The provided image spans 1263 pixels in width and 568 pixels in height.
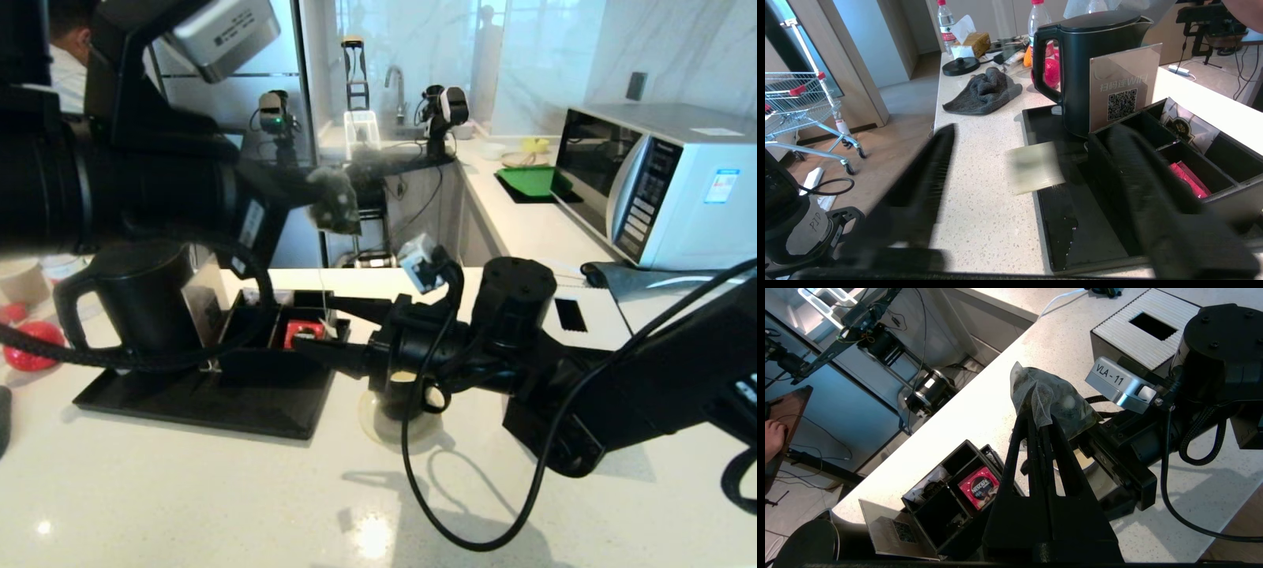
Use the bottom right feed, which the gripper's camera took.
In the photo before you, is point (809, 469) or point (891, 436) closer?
point (809, 469)

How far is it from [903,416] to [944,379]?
20.98 inches

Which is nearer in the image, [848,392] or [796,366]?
[796,366]

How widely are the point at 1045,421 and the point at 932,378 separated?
53.67 inches

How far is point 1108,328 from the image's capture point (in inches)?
16.39

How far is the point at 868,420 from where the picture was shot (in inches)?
72.75

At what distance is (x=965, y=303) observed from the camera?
1.109 m

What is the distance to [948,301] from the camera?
50.00 inches

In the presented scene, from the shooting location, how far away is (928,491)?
0.491m

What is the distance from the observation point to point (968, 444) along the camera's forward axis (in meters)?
0.488

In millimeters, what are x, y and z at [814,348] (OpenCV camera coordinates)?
(-1164, -483, 1451)

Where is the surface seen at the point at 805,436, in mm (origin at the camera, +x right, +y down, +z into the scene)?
(-1372, 31, 1642)

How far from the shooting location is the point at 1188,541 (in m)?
0.378

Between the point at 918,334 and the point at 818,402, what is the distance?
2.514ft

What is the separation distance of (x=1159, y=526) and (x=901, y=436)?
196.5 centimetres

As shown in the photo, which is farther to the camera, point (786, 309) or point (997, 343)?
point (786, 309)

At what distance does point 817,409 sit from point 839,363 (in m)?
0.335

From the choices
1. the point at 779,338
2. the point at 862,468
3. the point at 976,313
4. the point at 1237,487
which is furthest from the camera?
the point at 862,468

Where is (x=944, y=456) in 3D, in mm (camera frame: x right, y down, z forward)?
(-171, 60, 607)

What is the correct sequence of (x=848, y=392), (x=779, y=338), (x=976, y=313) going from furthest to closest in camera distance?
(x=848, y=392) → (x=779, y=338) → (x=976, y=313)

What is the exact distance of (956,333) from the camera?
1656 millimetres

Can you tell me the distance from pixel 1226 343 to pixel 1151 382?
5.7cm

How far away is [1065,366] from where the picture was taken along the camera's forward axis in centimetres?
61.5
